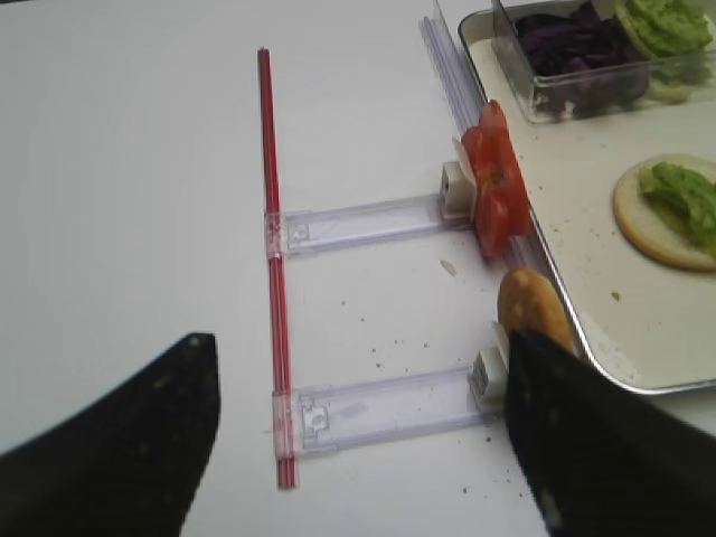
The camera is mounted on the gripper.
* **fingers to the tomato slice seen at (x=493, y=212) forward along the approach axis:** 229 millimeters
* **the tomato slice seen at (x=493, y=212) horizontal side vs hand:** Right
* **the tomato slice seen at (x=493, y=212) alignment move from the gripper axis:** Right 87 millimeters, down 39 millimeters
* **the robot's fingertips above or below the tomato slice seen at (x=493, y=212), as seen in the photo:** Below
